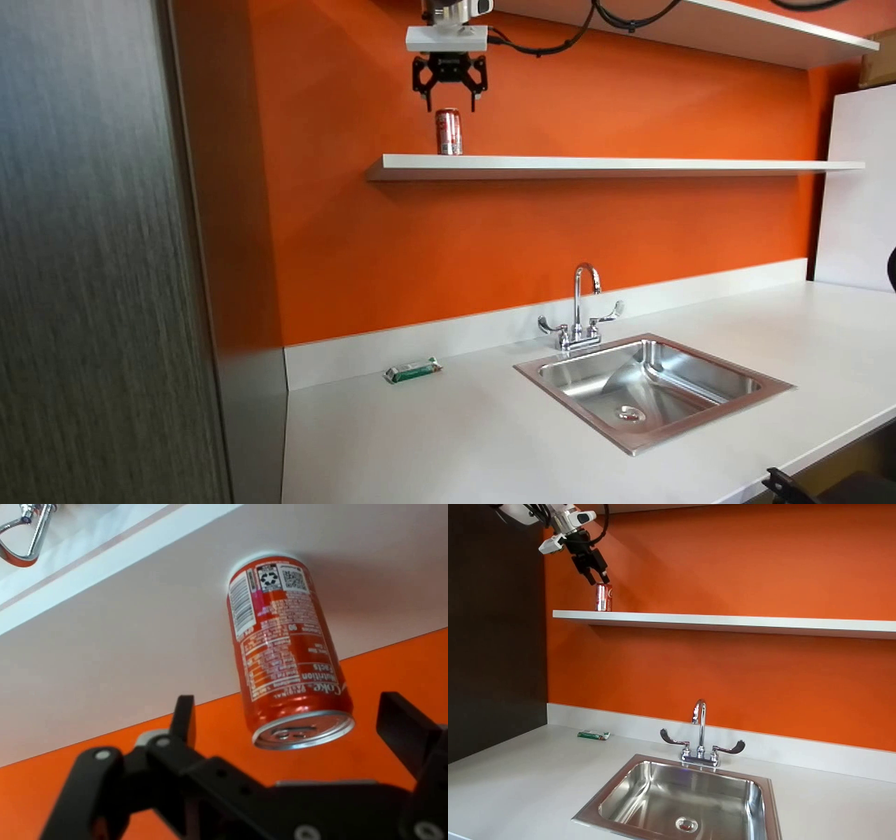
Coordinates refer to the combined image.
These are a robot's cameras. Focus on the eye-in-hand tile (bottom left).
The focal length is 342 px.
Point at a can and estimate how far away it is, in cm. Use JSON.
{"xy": [287, 639], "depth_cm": 17.0}
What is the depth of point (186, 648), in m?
0.286
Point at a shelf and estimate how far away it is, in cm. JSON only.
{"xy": [107, 639], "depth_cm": 26.4}
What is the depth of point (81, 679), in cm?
31.2
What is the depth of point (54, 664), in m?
0.286
